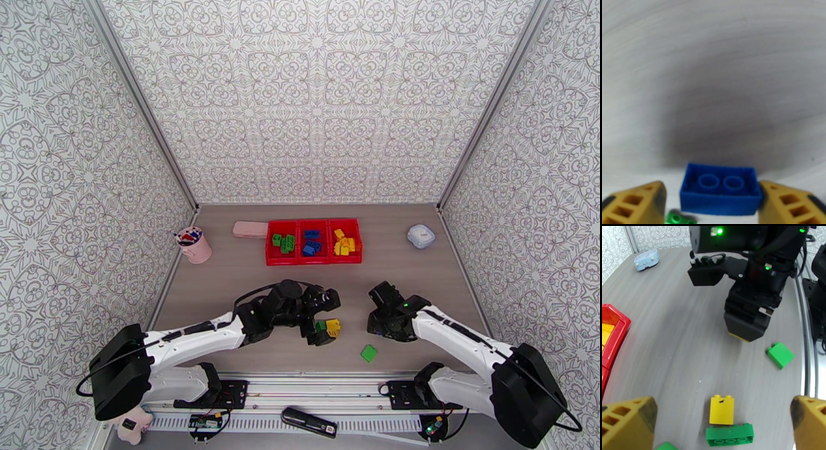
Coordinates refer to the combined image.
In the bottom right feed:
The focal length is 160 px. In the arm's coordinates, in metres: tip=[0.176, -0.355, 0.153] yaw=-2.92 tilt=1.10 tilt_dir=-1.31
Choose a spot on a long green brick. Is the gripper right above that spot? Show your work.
Long green brick: at (729, 435)
Where the gripper would land: (728, 418)
Gap right in the picture: about 0.002 m
Gap up in the picture: about -0.025 m
Picture right, in the arm's axes = (cos(yaw), sin(yaw)) = (cos(-2.92), sin(-2.92)) = (-0.976, -0.220)
Picture up, in the arm's axes = (-sin(yaw), cos(yaw)) = (0.220, -0.976)
Move = gap right * picture right + gap up * picture up = 0.002 * (-0.976, -0.220) + (-0.025) * (0.220, -0.976) = (-0.007, 0.024) m
Target = tip + move = (0.176, -0.355) + (-0.007, 0.024) = (0.169, -0.331) m
Distance to move = sqrt((-0.007)^2 + 0.024^2) = 0.025 m
Lined up (within 0.02 m)? 0.025 >= 0.02, so no
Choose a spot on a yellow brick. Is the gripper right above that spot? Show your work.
Yellow brick: at (721, 409)
Where the gripper would land: (728, 418)
Gap right in the picture: about -0.008 m
Gap up in the picture: about 0.013 m
Picture right, in the arm's axes = (cos(yaw), sin(yaw)) = (cos(-2.92), sin(-2.92)) = (-0.976, -0.220)
Picture up, in the arm's axes = (-sin(yaw), cos(yaw)) = (0.220, -0.976)
Move = gap right * picture right + gap up * picture up = -0.008 * (-0.976, -0.220) + 0.013 * (0.220, -0.976) = (0.011, -0.011) m
Target = tip + move = (0.176, -0.355) + (0.011, -0.011) = (0.187, -0.366) m
Distance to move = sqrt(0.011^2 + (-0.011)^2) = 0.016 m
Lined up (within 0.02 m)? 0.016 < 0.02, so yes
